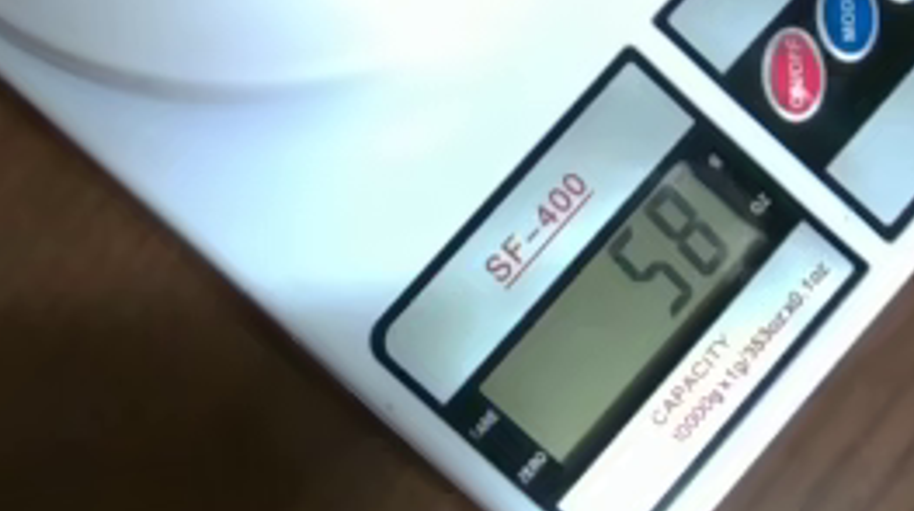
(1) Along its longest axis, how long is the display at (682, 245) (centimeters)? Round it. Use a full sentence.
Solution: The longest visible dimension of the display at (682, 245) is 5 cm.
(2) How much jaw opening does the display at (682, 245) require (centimeters)? Round it. Use a full sentence.
Solution: Side to side, the width of the display at (682, 245) is about 2 cm.
